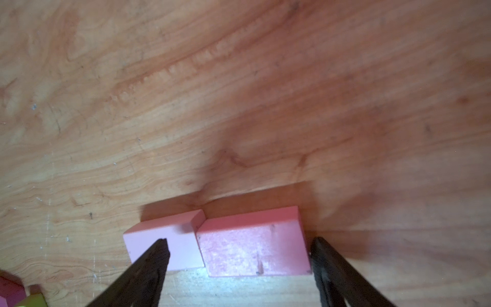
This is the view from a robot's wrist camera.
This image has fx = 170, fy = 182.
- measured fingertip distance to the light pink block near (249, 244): 6 mm
